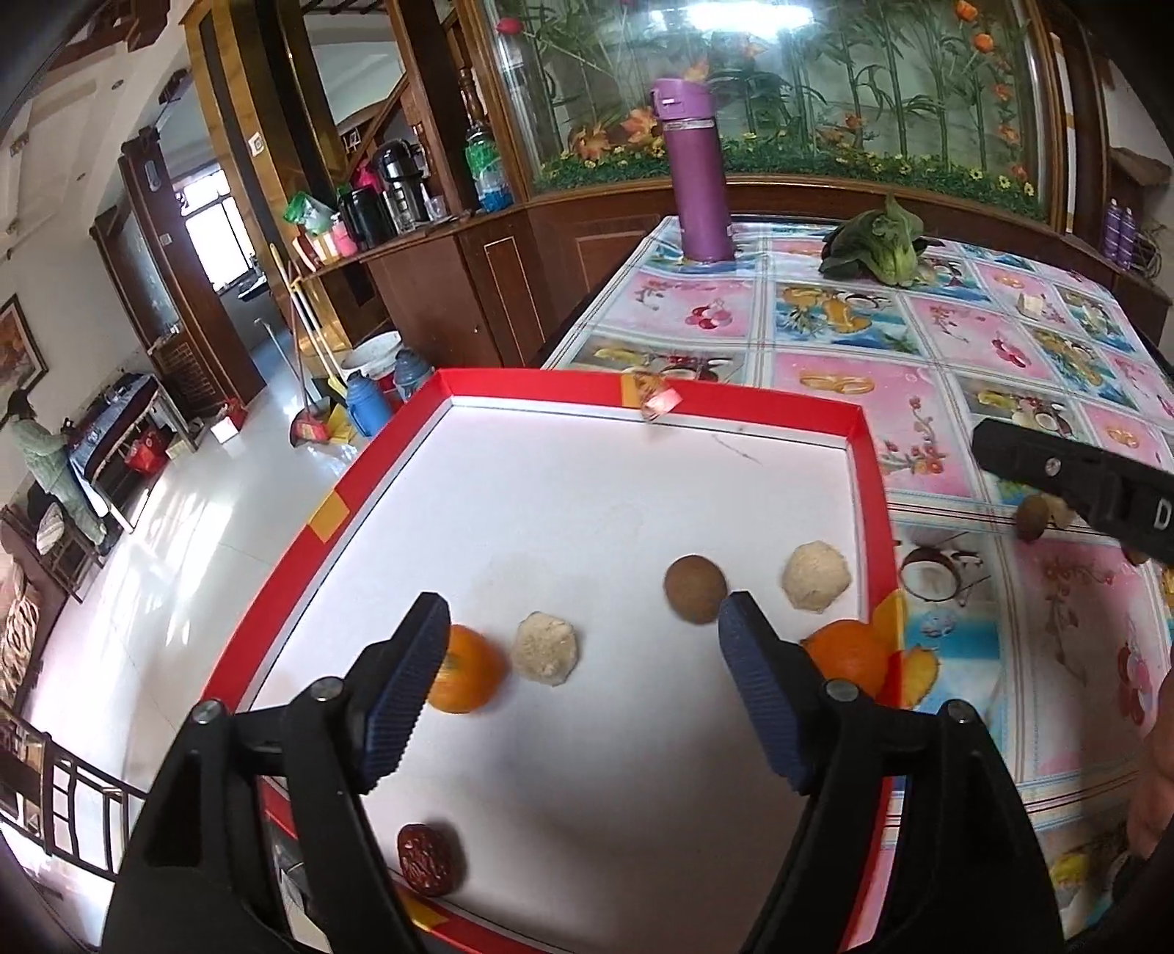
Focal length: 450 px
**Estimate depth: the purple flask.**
about 390 millimetres

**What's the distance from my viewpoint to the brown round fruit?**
about 154 millimetres

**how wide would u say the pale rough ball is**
about 24 millimetres

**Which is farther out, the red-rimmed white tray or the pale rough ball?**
the red-rimmed white tray

